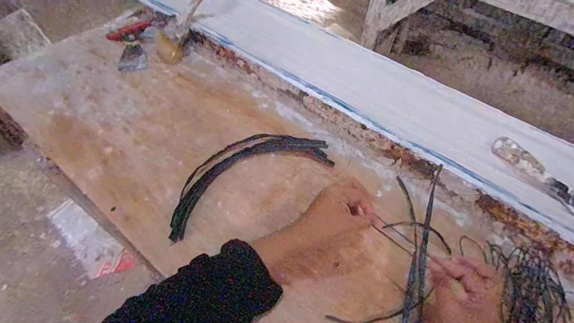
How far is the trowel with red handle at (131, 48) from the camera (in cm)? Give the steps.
Endpoints: (131, 21), (131, 71)
True size ≈ 11.7 cm
Apparent size = 71 - 21 = 50 px
Focal length ≈ 300 px
Depth = focal length * true size / apparent size = 300 * 11.7 / 50 = 70.2 cm
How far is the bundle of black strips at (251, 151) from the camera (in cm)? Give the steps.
Endpoints: (171, 218), (326, 142)
True size ≈ 30.0 cm
Apparent size = sqrt((326 - 171)^2 + (218 - 142)^2) = 173 px
Depth = focal length * true size / apparent size = 300 * 30.0 / 173 = 52.0 cm
